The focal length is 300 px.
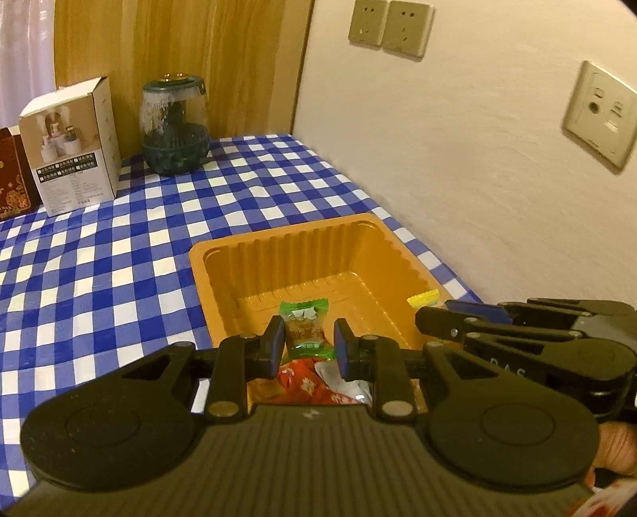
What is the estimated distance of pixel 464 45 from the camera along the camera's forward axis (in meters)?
0.27

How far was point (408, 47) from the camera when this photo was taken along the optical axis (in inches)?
13.21

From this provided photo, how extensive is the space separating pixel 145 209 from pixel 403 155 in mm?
397

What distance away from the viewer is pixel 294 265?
0.32m

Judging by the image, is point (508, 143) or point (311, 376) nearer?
point (311, 376)

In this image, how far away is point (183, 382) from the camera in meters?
0.07

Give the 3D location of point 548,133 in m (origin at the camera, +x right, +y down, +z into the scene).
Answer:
(0.257, -0.126, 0.222)

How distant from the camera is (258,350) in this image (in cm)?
10.1

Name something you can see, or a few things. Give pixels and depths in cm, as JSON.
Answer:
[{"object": "green candy", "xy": [305, 328], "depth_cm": 14.7}, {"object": "orange tray", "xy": [279, 255], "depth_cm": 30.3}]

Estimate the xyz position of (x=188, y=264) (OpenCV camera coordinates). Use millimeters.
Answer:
(-144, 16, 331)

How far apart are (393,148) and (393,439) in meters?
0.45

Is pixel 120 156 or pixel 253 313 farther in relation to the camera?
pixel 120 156

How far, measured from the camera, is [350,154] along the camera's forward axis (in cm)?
52.4

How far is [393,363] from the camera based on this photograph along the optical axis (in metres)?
0.08

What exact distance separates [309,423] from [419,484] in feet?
0.09

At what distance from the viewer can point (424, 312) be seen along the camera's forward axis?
0.19 meters

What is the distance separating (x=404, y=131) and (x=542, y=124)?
215mm

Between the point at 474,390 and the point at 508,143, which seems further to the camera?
the point at 508,143
